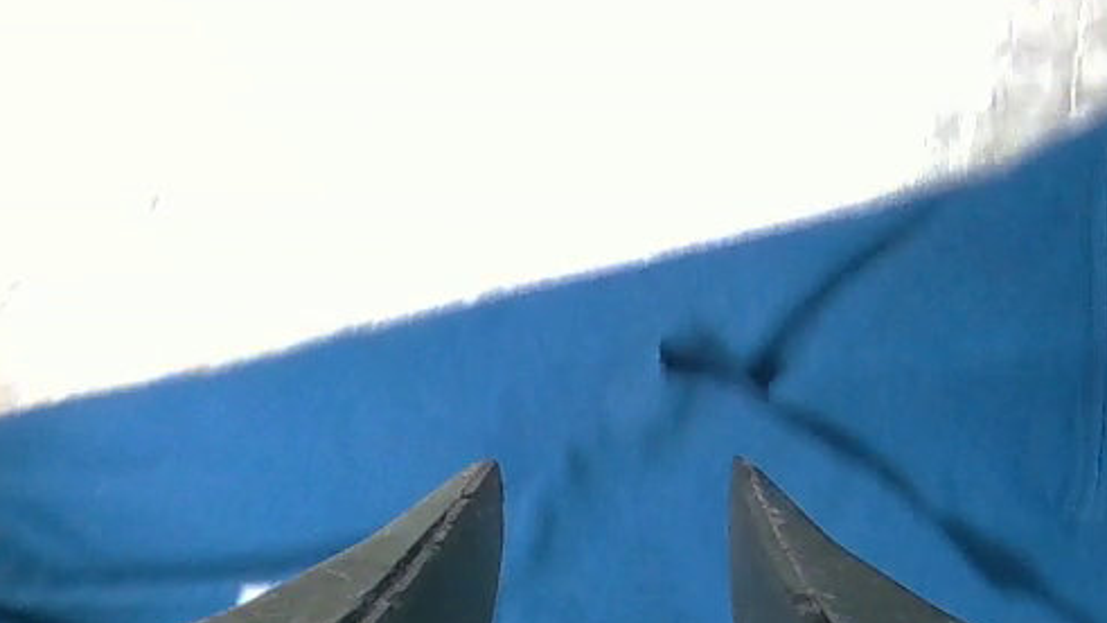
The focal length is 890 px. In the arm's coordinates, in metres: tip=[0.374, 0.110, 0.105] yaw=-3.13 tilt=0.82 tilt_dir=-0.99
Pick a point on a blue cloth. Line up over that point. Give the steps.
Blue cloth: at (1017, 375)
Spot straight below the gripper: (798, 386)
Gap right in the picture: about 0.051 m
Gap up in the picture: about 0.007 m
Picture right, in the arm's axes = (cos(yaw), sin(yaw)) = (cos(-3.13), sin(-3.13)) = (-1.000, -0.012)
Picture up, in the arm's axes = (-sin(yaw), cos(yaw)) = (0.012, -1.000)
Move = gap right * picture right + gap up * picture up = 0.051 * (-1.000, -0.012) + 0.007 * (0.012, -1.000) = (-0.051, -0.008) m
New position = tip + move = (0.374, 0.110) + (-0.051, -0.008) = (0.323, 0.102) m
Length of the move = sqrt((-0.051)^2 + (-0.008)^2) = 0.052 m
Lined up already (within 0.02 m)? 0.052 >= 0.02, so no
